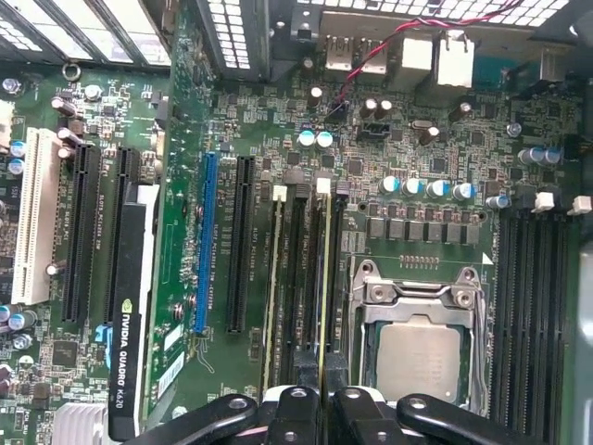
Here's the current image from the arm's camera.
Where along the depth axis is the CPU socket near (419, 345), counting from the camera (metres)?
0.190 metres.
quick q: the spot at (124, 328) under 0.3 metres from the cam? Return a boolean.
True
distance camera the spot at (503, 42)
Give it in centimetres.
17.6 centimetres.
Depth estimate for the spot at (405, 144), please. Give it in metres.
0.199 metres.
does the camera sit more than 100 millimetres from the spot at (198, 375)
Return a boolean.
True
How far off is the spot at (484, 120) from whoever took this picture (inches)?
8.0 inches.
